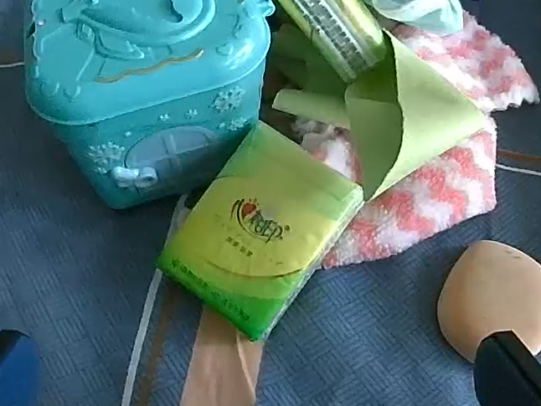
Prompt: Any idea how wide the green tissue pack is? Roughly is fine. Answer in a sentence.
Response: My estimate is 2 in.

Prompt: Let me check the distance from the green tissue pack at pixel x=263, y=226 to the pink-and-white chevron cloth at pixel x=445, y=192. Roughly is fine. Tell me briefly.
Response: Looks like 3 in.

